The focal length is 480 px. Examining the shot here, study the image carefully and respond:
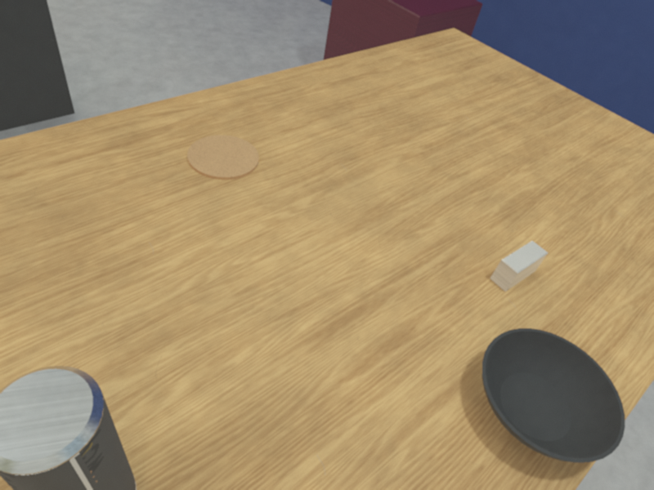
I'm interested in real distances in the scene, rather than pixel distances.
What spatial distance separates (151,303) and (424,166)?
394 mm

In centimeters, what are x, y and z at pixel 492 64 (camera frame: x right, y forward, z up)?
(31.5, 92.0, 34.4)

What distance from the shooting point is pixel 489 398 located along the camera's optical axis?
382 mm

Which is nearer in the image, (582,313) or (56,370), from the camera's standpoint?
(56,370)

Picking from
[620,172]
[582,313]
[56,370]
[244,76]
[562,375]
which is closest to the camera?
[56,370]

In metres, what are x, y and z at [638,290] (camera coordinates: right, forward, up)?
(0.352, 0.546, -0.051)

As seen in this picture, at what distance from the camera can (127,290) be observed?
44.1 centimetres

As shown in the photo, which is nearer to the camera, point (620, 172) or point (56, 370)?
point (56, 370)

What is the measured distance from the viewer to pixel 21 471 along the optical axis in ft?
0.694

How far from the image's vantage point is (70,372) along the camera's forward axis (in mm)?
242

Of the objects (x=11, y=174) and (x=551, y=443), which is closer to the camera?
(x=551, y=443)

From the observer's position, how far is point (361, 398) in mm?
403

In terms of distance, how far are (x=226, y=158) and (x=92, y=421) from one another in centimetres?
40.7

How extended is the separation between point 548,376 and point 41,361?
432mm

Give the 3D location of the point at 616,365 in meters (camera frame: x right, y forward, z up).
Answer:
(0.280, 0.467, -0.116)

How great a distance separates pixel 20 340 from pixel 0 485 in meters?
0.113

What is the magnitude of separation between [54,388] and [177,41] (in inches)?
105.98

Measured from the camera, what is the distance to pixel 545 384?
43.5 cm

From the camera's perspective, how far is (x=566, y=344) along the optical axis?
1.422ft

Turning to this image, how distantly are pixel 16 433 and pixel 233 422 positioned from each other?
17.6 centimetres

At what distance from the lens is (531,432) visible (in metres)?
0.400

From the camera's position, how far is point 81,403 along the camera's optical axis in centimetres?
23.3

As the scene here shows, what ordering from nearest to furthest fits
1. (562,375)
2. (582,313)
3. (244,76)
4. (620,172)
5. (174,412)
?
(174,412) → (562,375) → (582,313) → (620,172) → (244,76)
